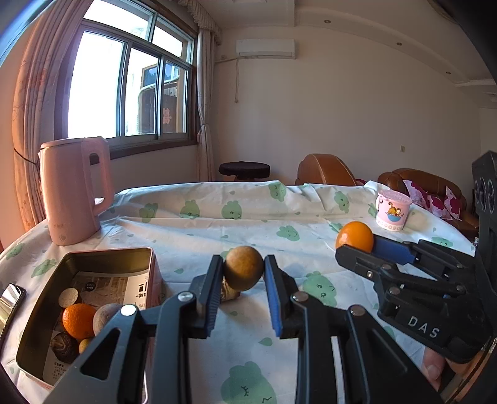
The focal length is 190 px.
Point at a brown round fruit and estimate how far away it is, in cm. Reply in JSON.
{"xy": [244, 272], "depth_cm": 10.7}
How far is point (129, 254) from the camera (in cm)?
21.8
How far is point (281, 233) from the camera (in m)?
0.363
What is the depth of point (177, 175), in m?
1.949
